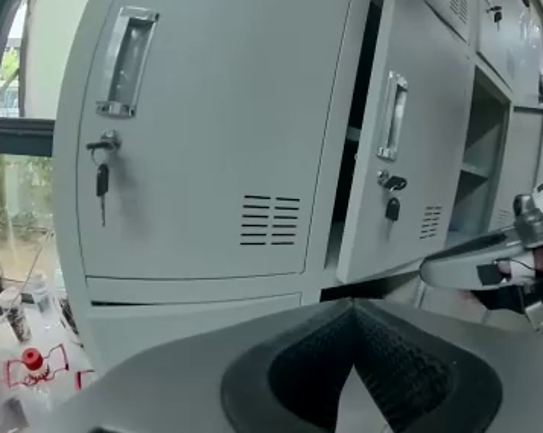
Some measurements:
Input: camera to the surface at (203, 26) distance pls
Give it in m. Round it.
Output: 0.21 metres
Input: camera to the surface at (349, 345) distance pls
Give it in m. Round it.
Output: 0.10 metres
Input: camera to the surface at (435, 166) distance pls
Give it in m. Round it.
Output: 0.31 metres
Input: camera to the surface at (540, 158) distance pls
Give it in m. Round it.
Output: 0.33 metres
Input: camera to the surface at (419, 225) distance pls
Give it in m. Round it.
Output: 0.33 metres
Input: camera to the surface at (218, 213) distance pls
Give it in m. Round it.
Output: 0.27 metres
